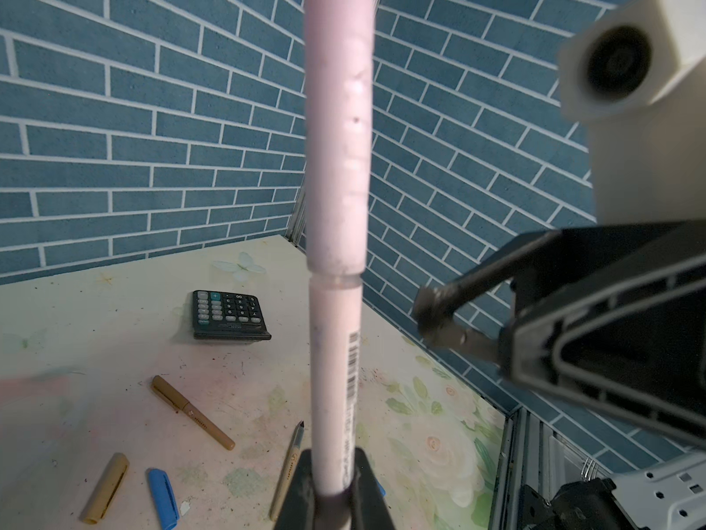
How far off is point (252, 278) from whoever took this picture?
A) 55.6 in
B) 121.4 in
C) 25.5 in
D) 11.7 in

C

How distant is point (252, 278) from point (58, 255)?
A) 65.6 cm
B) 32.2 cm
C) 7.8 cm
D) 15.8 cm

B

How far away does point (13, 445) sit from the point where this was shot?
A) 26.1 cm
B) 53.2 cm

A

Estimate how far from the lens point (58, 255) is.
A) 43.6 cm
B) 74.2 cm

A

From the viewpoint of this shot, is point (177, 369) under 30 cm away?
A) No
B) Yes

A

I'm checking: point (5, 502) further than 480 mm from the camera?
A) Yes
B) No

B

